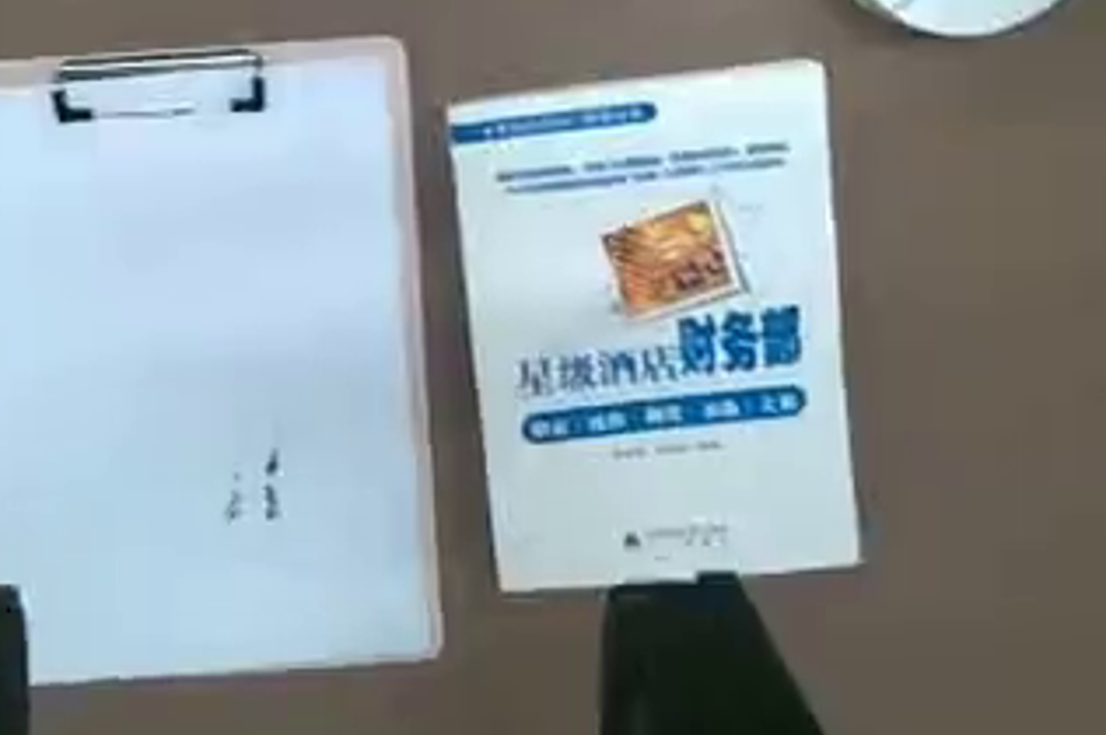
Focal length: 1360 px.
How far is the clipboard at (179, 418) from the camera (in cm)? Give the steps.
Physical size ≈ 30.8 cm
Edge pixels: (155, 55), (196, 674)
Size in pixels = √((196 − 155)² + (674 − 55)²) = 620 px
Distance from the camera = focal length × physical size ÷ size in pixels = 1360 × 30.8 ÷ 620 = 67.6 cm
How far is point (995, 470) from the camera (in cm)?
65.5
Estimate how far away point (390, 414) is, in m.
0.644
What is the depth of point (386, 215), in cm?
62.4
